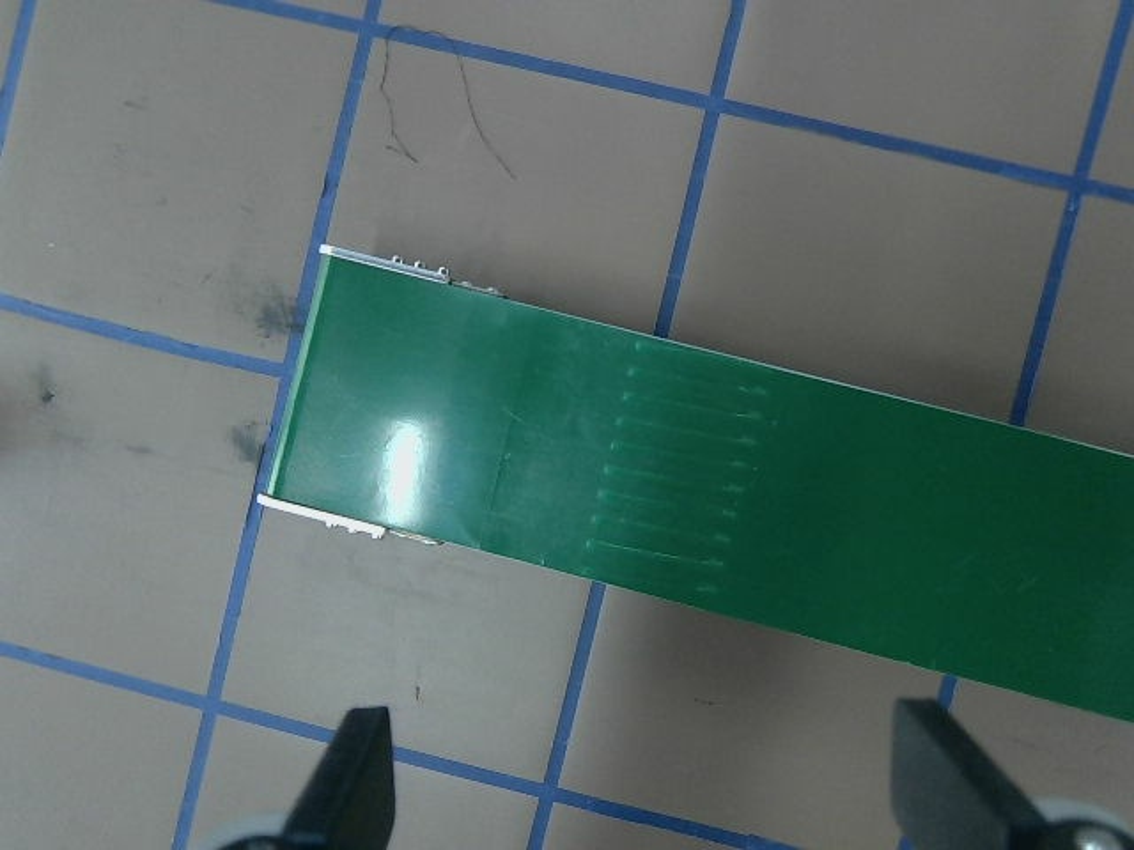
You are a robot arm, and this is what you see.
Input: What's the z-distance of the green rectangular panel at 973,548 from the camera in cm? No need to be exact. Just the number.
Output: 47
